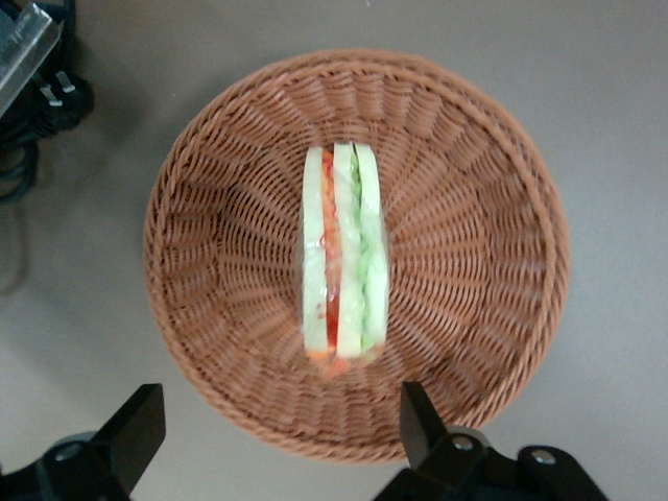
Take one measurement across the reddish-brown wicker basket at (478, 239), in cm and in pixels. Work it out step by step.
Real size ≈ 29.2 cm
Edges: (162, 332), (548, 174)
Size in pixels = √((548 − 162)² + (332 − 174)²) = 417 px
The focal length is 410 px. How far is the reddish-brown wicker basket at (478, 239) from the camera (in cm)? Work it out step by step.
Depth = focal length × real size / size in pixels = 410 × 29.2 / 417 = 28.7 cm
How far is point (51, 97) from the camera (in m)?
0.298
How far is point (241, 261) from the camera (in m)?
0.332
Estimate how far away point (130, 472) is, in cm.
11.4
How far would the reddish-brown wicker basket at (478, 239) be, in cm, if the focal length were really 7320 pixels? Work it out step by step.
Depth = focal length × real size / size in pixels = 7320 × 29.2 / 417 = 512.6 cm
